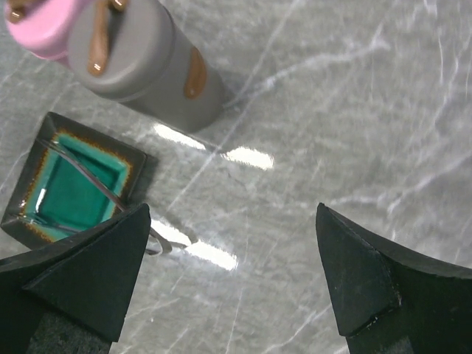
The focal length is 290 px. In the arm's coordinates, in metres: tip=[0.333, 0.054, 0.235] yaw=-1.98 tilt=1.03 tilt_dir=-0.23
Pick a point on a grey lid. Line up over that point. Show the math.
Grey lid: at (141, 32)
Going straight down, the gripper lands at: (291, 212)
Error right in the picture ~ -0.103 m
Error up in the picture ~ 0.155 m
Picture right, in the arm's axes = (cos(yaw), sin(yaw)) = (cos(-1.98), sin(-1.98)) = (-0.398, -0.917)
Picture up, in the arm's axes = (-sin(yaw), cos(yaw)) = (0.917, -0.398)
Move = error right * picture right + error up * picture up = -0.103 * (-0.398, -0.917) + 0.155 * (0.917, -0.398) = (0.183, 0.033) m
Target = tip + move = (0.333, 0.054) + (0.183, 0.033) = (0.516, 0.087) m
Distance to move = sqrt(0.183**2 + 0.033**2) = 0.186 m
Lined up to begin with (within 0.02 m)? 0.186 >= 0.02, so no
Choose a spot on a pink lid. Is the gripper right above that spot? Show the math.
Pink lid: at (41, 32)
Going straight down, the gripper lands at: (291, 212)
Error right in the picture ~ -0.224 m
Error up in the picture ~ 0.179 m
Picture right, in the arm's axes = (cos(yaw), sin(yaw)) = (cos(-1.98), sin(-1.98)) = (-0.398, -0.917)
Picture up, in the arm's axes = (-sin(yaw), cos(yaw)) = (0.917, -0.398)
Move = error right * picture right + error up * picture up = -0.224 * (-0.398, -0.917) + 0.179 * (0.917, -0.398) = (0.253, 0.134) m
Target = tip + move = (0.333, 0.054) + (0.253, 0.134) = (0.586, 0.188) m
Distance to move = sqrt(0.253**2 + 0.134**2) = 0.286 m
Lined up (within 0.02 m)? 0.286 >= 0.02, so no
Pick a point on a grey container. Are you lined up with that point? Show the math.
Grey container: at (153, 59)
Going straight down, the gripper lands at: (291, 212)
Error right in the picture ~ -0.097 m
Error up in the picture ~ 0.133 m
Picture right, in the arm's axes = (cos(yaw), sin(yaw)) = (cos(-1.98), sin(-1.98)) = (-0.398, -0.917)
Picture up, in the arm's axes = (-sin(yaw), cos(yaw)) = (0.917, -0.398)
Move = error right * picture right + error up * picture up = -0.097 * (-0.398, -0.917) + 0.133 * (0.917, -0.398) = (0.161, 0.036) m
Target = tip + move = (0.333, 0.054) + (0.161, 0.036) = (0.494, 0.090) m
Distance to move = sqrt(0.161**2 + 0.036**2) = 0.165 m
Lined up (within 0.02 m)? 0.165 >= 0.02, so no
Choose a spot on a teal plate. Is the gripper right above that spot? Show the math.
Teal plate: at (53, 195)
Going straight down, the gripper lands at: (291, 212)
Error right in the picture ~ -0.374 m
Error up in the picture ~ 0.026 m
Picture right, in the arm's axes = (cos(yaw), sin(yaw)) = (cos(-1.98), sin(-1.98)) = (-0.398, -0.917)
Picture up, in the arm's axes = (-sin(yaw), cos(yaw)) = (0.917, -0.398)
Move = error right * picture right + error up * picture up = -0.374 * (-0.398, -0.917) + 0.026 * (0.917, -0.398) = (0.173, 0.333) m
Target = tip + move = (0.333, 0.054) + (0.173, 0.333) = (0.506, 0.387) m
Distance to move = sqrt(0.173**2 + 0.333**2) = 0.375 m
Lined up (within 0.02 m)? 0.375 >= 0.02, so no
